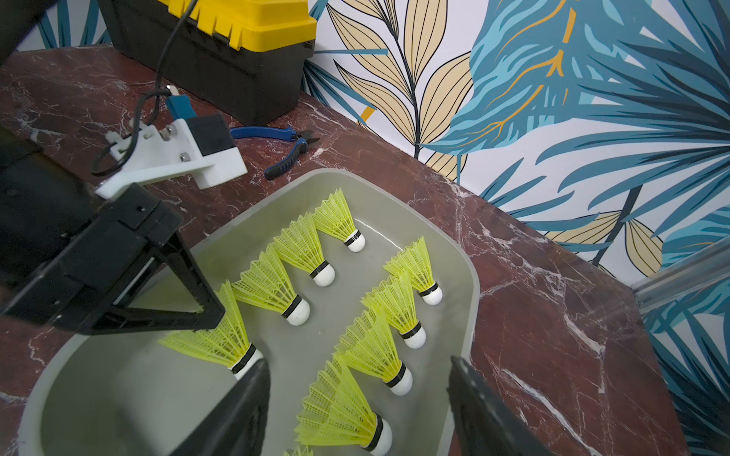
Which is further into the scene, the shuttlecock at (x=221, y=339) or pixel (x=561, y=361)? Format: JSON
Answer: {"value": "pixel (x=561, y=361)"}
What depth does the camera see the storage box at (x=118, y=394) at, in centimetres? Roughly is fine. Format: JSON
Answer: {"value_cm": 20}
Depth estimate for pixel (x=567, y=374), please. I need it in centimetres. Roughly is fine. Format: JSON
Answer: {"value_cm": 34}
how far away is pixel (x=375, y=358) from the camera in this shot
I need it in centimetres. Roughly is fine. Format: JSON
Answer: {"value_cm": 24}
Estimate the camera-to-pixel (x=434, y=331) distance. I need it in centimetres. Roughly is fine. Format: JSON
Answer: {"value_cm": 31}
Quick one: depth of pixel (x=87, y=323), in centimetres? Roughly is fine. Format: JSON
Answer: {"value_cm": 13}
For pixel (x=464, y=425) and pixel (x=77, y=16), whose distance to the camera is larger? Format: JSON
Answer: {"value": "pixel (x=77, y=16)"}
